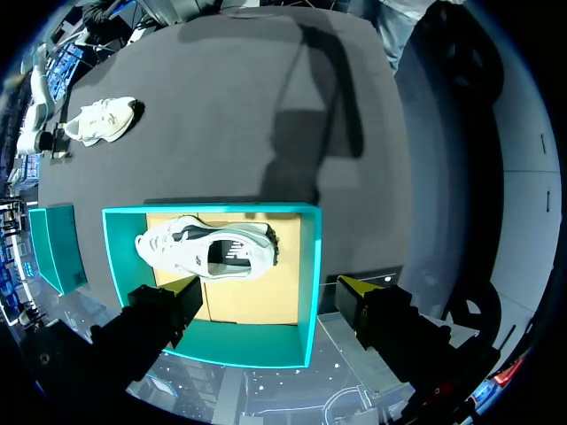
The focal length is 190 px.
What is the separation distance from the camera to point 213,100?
1.134 feet

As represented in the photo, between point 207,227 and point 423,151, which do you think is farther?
point 423,151

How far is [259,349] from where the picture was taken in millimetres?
308

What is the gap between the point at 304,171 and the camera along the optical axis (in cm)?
36.5

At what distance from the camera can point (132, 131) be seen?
1.134ft

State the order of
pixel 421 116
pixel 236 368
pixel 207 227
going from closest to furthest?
1. pixel 207 227
2. pixel 421 116
3. pixel 236 368

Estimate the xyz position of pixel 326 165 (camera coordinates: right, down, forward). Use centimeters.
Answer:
(9.9, -9.6, 36.5)

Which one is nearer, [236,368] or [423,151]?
[423,151]

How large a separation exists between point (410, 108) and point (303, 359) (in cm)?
64.4

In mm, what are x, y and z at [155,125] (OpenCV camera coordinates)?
(-296, -210, 347)

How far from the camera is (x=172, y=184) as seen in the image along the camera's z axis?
362 mm

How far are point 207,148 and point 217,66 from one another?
219 millimetres

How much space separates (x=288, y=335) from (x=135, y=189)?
1.642 feet

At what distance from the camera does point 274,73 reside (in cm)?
34.1

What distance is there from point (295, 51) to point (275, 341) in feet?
2.208

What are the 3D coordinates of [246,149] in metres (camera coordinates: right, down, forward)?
(-0.062, -0.126, 0.359)

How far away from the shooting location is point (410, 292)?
15.79 inches

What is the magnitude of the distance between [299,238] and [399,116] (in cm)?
39.6

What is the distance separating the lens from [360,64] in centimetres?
33.7

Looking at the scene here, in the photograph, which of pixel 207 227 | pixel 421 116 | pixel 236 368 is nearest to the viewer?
pixel 207 227

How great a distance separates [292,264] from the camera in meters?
0.378

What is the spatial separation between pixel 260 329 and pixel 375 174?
1.430ft
